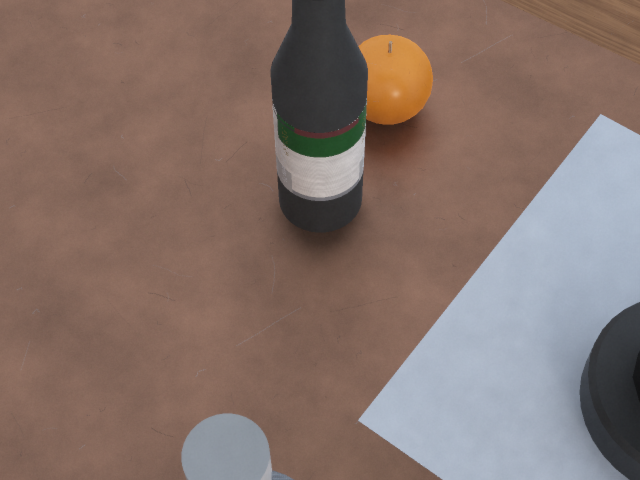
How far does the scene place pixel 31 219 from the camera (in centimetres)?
78.3

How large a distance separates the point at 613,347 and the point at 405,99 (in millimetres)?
229

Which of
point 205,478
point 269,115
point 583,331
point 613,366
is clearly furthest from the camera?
point 269,115

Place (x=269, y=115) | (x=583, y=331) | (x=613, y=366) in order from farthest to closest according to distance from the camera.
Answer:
(x=269, y=115)
(x=583, y=331)
(x=613, y=366)

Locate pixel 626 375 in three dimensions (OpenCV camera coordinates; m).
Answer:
(0.189, 0.084, 0.678)

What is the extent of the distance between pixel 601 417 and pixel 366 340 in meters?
0.159

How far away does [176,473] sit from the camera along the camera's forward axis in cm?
68.3

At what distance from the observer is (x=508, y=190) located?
79.4 cm

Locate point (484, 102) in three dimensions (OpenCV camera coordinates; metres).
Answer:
(0.125, -0.105, 0.837)

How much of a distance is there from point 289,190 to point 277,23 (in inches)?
7.69

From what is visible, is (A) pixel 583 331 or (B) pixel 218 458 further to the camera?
(A) pixel 583 331

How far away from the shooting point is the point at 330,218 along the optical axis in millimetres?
762

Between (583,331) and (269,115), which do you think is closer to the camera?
(583,331)

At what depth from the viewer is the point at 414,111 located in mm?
799

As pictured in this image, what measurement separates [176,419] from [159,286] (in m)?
0.099

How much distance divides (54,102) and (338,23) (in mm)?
304

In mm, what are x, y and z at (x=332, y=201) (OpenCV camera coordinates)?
(8, -26, 745)

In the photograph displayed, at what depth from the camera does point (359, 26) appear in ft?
2.884

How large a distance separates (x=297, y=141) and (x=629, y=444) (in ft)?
0.896

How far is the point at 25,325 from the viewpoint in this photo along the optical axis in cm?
73.8

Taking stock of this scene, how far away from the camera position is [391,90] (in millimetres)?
780

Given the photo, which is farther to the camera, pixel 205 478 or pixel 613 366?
pixel 613 366

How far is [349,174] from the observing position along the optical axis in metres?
0.728
